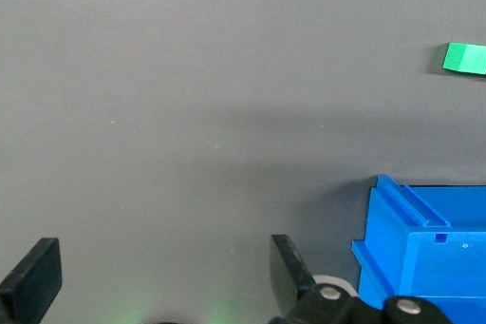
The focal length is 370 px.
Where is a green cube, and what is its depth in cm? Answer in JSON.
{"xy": [466, 58], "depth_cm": 46.3}
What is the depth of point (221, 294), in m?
0.631
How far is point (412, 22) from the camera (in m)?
0.488
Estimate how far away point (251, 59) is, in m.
0.513
